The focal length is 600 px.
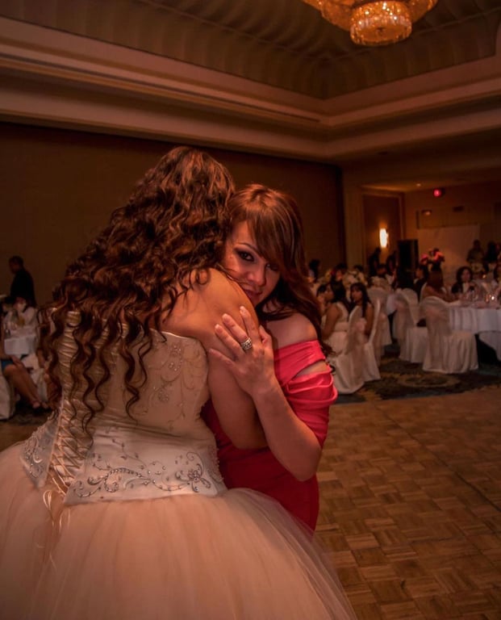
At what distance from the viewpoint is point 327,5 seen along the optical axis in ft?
20.8

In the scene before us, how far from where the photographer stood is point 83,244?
9.20m

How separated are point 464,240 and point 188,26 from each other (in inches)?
419

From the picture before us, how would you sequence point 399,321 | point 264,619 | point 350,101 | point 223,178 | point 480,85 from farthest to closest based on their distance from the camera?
point 350,101 → point 480,85 → point 399,321 → point 223,178 → point 264,619

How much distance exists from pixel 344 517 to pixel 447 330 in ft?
12.7

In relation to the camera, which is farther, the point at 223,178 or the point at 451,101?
the point at 451,101

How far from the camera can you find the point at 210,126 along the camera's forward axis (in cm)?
956

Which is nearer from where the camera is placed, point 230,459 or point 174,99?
point 230,459

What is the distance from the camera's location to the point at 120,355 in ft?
3.74

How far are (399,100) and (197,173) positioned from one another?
33.4 ft

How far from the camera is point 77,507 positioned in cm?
118

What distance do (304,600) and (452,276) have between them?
1594 cm

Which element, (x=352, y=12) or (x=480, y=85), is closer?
(x=352, y=12)

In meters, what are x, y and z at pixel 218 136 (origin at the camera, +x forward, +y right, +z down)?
(9.69, -0.52, -2.79)

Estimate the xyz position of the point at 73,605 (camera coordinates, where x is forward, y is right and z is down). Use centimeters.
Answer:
(105, -31, 52)

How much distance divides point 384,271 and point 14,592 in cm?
1034

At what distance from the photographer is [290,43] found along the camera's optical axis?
34.0ft

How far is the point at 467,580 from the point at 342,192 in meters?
11.5

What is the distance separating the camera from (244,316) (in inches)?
45.1

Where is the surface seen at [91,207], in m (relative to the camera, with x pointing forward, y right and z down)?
(9.11, -2.40, -1.55)

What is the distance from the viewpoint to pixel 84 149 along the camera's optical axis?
895 cm

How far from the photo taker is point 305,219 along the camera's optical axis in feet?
40.8

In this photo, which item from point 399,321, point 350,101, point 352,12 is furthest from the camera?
point 350,101
